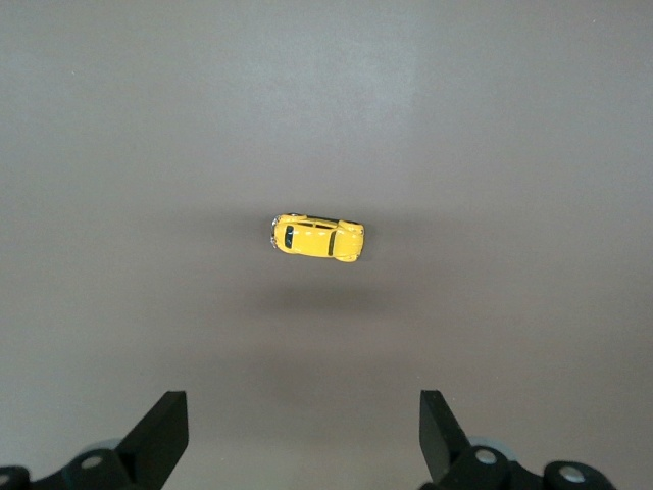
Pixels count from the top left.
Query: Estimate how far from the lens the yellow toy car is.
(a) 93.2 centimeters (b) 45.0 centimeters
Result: b
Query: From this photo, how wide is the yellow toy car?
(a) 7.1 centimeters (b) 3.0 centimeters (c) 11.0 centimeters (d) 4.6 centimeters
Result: d
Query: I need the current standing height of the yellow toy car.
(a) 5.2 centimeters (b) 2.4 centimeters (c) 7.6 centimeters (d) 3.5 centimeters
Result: d
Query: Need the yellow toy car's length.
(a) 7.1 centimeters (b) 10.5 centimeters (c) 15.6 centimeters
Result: b
